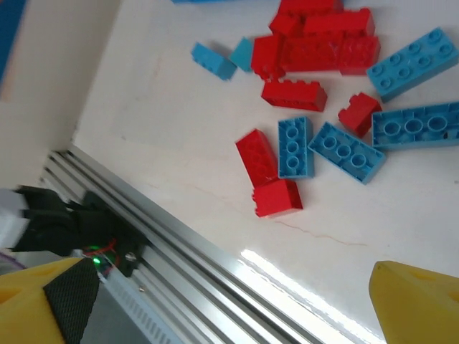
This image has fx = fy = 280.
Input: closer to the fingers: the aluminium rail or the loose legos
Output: the loose legos
